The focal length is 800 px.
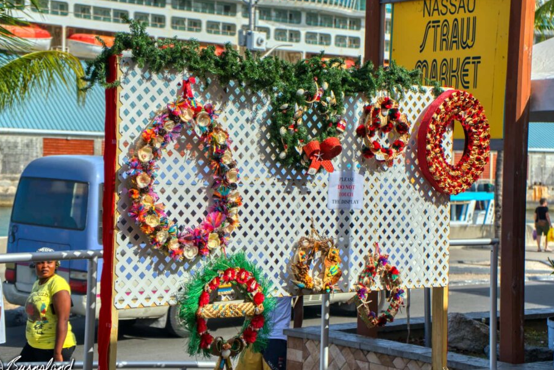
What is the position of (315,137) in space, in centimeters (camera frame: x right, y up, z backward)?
(25, 31, -519)

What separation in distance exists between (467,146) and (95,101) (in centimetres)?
4313

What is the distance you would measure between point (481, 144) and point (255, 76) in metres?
2.21

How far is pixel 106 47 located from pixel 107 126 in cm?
42

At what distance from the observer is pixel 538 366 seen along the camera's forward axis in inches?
284

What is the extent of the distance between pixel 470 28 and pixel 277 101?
3569 mm

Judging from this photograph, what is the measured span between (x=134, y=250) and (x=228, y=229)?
0.61 meters

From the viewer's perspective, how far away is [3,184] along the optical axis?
150 ft

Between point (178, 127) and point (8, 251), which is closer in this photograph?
point (178, 127)

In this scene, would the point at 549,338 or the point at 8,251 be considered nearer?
the point at 549,338

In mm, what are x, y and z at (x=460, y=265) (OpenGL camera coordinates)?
(4850, -2131, -21136)

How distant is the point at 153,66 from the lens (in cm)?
435

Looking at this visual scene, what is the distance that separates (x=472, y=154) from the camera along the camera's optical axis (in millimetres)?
6125

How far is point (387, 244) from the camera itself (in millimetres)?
5737

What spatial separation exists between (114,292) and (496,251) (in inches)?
145

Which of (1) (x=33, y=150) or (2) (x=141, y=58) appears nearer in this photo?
(2) (x=141, y=58)

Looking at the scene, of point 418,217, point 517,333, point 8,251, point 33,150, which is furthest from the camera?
point 33,150

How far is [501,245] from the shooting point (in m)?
7.44

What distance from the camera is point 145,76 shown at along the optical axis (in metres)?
4.36

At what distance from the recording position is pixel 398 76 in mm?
5754

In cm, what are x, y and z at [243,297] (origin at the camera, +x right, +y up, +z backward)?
(-21, -68, -488)

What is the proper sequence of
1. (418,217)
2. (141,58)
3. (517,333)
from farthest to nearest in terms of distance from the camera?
(517,333) > (418,217) > (141,58)

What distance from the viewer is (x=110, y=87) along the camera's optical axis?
422 cm
